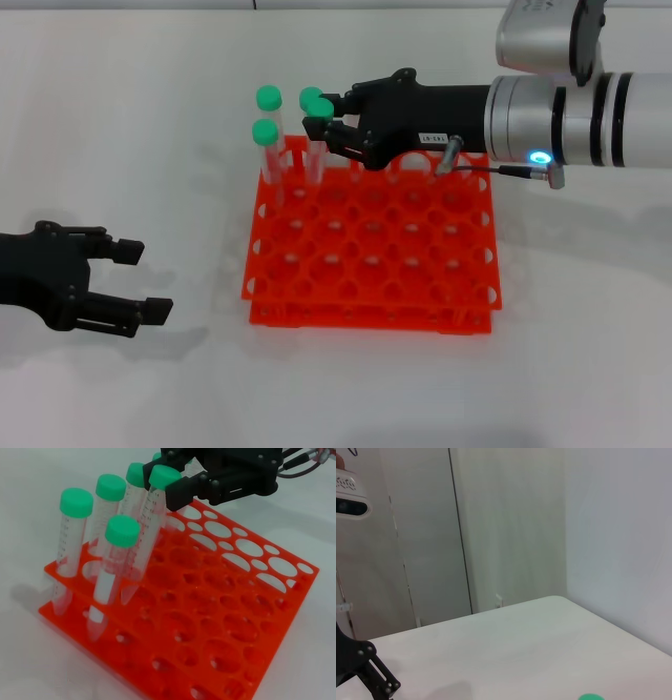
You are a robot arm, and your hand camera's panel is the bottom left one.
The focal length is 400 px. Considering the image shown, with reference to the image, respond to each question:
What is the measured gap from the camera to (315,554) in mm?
523

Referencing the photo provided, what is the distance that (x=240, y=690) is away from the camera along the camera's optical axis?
255mm

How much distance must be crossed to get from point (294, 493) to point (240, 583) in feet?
1.156

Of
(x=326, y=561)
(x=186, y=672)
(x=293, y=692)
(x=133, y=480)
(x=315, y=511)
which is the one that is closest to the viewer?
(x=186, y=672)

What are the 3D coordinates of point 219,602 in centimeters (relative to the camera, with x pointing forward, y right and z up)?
(31.4, 4.0, -2.2)

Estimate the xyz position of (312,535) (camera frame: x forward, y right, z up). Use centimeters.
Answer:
(56.1, 19.6, 5.2)

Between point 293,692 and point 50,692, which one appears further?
point 293,692

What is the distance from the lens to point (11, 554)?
360 millimetres

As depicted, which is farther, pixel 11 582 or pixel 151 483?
pixel 11 582

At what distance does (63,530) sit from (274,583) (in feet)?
0.724

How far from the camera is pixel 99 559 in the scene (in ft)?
1.014

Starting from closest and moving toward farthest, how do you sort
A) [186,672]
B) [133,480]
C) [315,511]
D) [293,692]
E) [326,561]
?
[186,672] → [133,480] → [293,692] → [326,561] → [315,511]

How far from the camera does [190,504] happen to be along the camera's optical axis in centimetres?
43.1

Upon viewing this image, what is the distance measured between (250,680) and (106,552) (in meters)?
0.122

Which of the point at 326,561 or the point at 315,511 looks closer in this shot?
the point at 326,561

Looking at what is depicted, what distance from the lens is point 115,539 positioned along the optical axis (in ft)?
0.781

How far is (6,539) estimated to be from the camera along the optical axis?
37.2 centimetres

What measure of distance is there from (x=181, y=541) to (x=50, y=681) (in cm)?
16.7

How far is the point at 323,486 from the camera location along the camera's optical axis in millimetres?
711

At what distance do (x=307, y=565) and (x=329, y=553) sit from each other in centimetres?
15.4

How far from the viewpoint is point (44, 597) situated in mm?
334

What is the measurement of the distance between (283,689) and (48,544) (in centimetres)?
24.7

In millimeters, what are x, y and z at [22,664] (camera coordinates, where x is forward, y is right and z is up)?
(283, -102, -64)
